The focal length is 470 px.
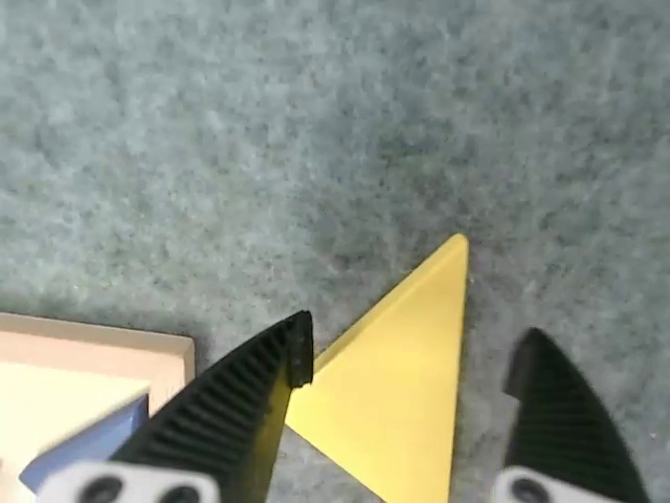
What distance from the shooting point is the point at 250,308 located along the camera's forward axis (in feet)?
0.41

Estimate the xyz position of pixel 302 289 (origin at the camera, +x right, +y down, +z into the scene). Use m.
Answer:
(-0.011, 0.010, 0.124)

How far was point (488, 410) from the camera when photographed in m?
0.14

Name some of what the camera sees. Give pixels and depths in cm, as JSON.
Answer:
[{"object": "carpet", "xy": [263, 126], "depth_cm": 11.1}, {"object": "wooden tray", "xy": [106, 340], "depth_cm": 12.2}, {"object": "yellow triangle", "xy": [402, 403], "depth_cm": 13.3}]

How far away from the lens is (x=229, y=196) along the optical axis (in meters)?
0.12

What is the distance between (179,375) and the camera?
12.5 cm

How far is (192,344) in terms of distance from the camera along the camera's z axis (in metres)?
0.13

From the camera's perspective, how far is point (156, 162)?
11.5 cm

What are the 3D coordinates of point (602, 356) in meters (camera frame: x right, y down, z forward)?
(0.070, 0.028, 0.129)

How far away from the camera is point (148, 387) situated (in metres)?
0.13

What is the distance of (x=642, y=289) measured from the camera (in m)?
0.12

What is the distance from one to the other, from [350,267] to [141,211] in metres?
0.05

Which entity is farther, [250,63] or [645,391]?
[645,391]

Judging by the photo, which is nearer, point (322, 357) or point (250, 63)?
point (250, 63)

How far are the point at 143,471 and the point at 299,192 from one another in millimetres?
68

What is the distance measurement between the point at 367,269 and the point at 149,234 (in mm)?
57

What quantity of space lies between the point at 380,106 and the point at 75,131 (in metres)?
0.07
